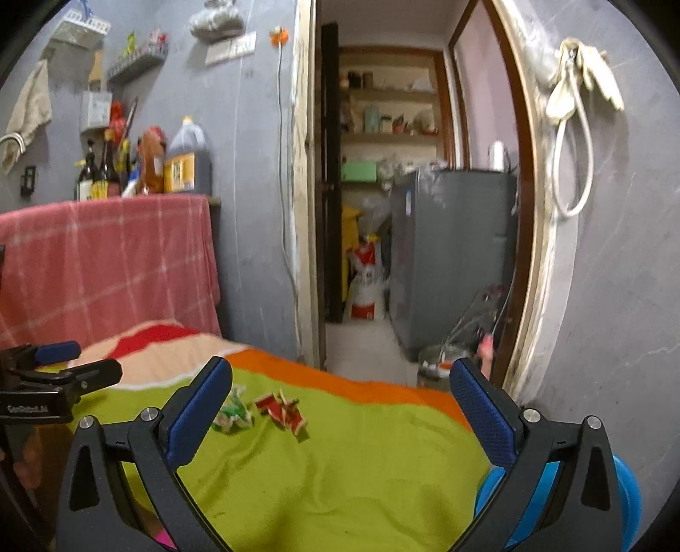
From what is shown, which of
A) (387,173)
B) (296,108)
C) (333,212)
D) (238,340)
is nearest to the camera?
(296,108)

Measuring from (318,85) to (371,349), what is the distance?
116.5cm

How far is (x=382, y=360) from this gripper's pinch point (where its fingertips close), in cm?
112.3

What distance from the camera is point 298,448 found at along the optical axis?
207 millimetres

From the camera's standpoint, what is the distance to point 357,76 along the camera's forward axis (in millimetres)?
1561

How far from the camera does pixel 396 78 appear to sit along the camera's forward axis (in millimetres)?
1572

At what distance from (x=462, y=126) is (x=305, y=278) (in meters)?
1.607

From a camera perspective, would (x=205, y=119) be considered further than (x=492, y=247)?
No

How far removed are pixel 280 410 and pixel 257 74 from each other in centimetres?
78.9

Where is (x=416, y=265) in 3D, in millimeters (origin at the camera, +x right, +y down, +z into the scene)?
(313, -71, 1001)

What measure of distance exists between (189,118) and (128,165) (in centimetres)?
27.8

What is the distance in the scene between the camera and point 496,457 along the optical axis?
0.059 metres

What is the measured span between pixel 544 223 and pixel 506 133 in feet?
2.180

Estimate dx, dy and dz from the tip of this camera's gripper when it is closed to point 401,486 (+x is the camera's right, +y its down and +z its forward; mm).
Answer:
(53, 133, 35)

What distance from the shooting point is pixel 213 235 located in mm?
667

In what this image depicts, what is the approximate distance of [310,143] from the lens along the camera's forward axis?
61.5 cm

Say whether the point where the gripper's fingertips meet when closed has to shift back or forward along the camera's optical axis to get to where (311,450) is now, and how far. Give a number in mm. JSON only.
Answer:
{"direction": "forward", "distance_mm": 78}

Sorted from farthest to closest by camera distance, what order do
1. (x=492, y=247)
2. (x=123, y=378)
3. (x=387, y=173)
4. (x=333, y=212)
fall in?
1. (x=387, y=173)
2. (x=333, y=212)
3. (x=492, y=247)
4. (x=123, y=378)

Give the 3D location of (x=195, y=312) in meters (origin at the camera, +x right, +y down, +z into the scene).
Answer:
(-0.324, 0.067, 0.535)

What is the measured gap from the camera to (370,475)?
7.04 inches

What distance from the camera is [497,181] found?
878 mm

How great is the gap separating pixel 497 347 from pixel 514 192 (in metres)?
0.656

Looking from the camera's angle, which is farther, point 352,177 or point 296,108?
point 352,177

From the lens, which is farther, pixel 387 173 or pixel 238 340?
pixel 387 173

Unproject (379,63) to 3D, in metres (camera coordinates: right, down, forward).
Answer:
(0.339, -1.767, 1.526)

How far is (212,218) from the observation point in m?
0.655

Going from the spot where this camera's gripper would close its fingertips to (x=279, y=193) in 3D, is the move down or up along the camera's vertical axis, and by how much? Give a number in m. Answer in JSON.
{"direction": "up", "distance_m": 0.265}
